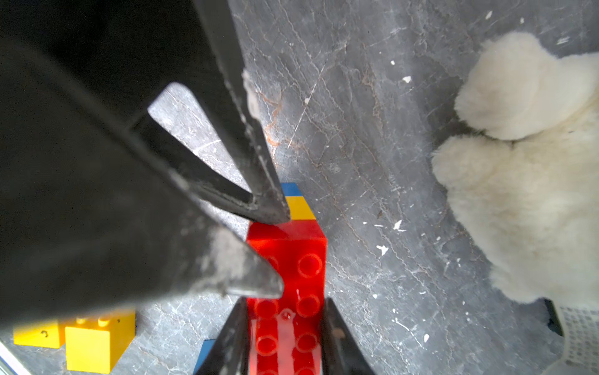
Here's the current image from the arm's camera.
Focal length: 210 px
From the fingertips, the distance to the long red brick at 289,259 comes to 3 cm.
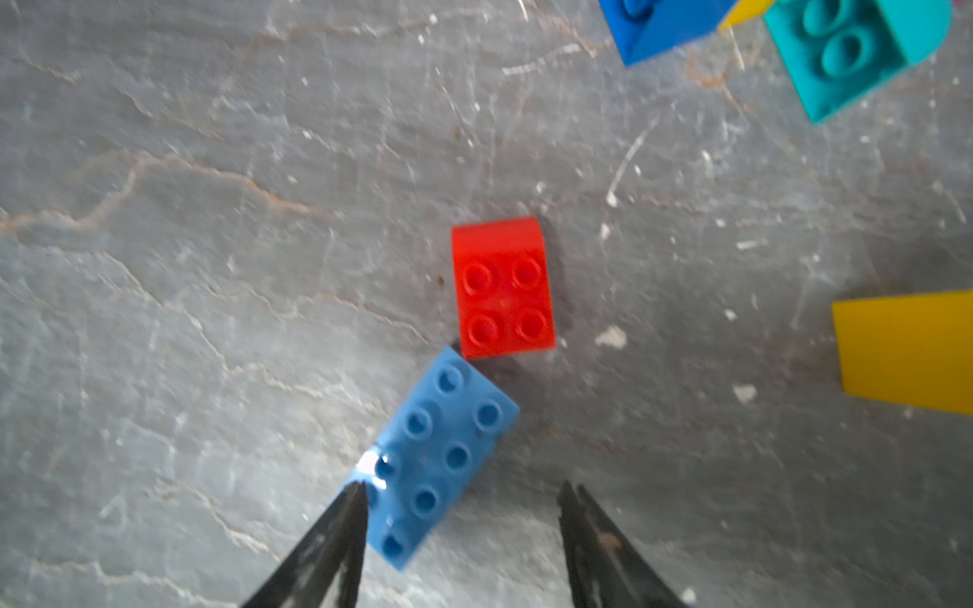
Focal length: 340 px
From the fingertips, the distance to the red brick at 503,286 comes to 6 cm.
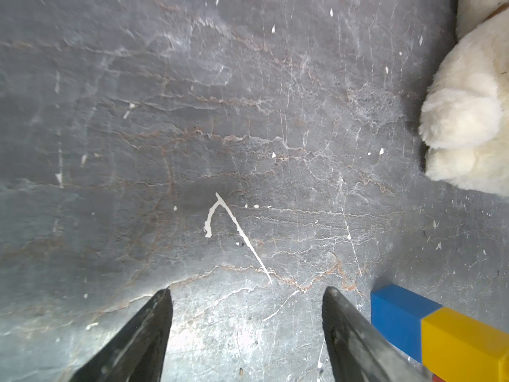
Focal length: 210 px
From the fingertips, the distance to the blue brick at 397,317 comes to 15 cm.
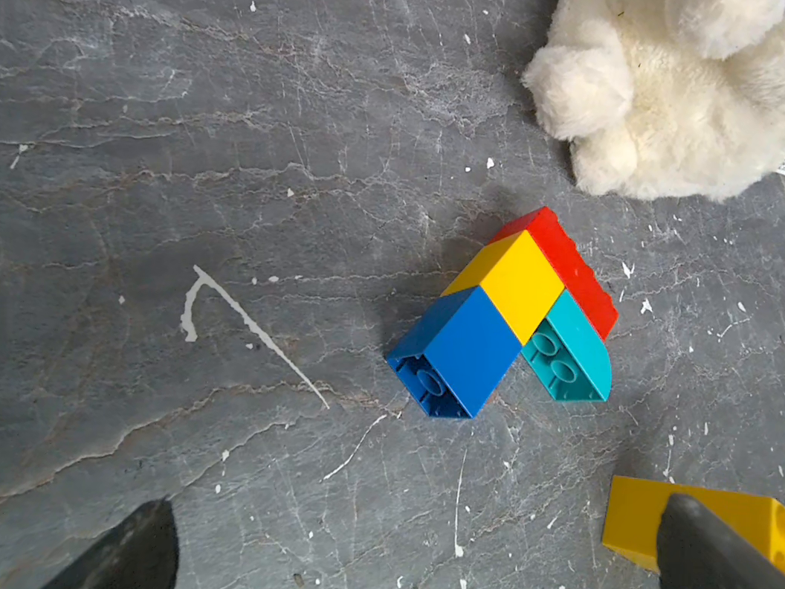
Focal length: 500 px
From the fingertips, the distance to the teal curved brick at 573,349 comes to 15 cm.
